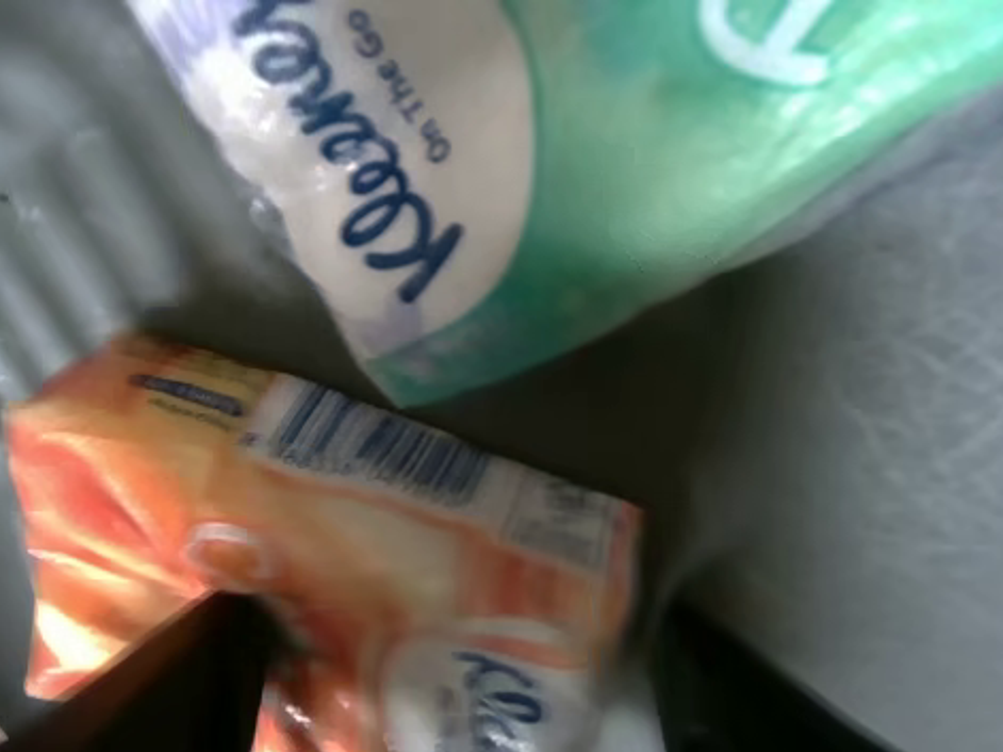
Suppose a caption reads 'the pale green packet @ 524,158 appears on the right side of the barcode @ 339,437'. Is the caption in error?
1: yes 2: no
2: no
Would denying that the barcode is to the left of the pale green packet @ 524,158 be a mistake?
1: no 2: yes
2: yes
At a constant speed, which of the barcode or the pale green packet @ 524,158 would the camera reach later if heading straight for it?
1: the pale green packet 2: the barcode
2: the barcode
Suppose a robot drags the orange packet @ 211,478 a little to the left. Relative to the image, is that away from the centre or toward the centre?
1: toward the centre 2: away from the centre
2: away from the centre
